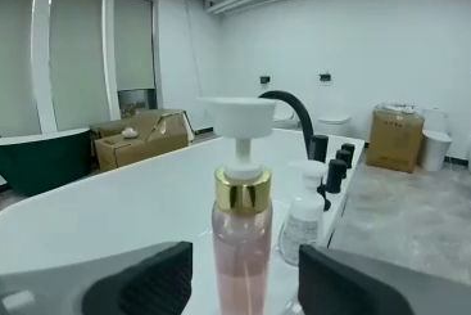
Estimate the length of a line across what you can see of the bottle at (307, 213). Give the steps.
Real size ~ 4.4 cm
Edge pixels: (290, 210), (322, 216)
Apparent size = sqrt((322 - 290)**2 + (216 - 210)**2) = 33 px
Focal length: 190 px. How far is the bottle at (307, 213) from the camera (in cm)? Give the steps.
Depth = focal length * real size / apparent size = 190 * 4.4 / 33 = 25.3 cm
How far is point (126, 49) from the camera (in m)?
2.629
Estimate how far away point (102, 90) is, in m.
2.483
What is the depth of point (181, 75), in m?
3.363
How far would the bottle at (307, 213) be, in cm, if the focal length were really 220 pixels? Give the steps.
Depth = focal length * real size / apparent size = 220 * 4.4 / 33 = 29.3 cm
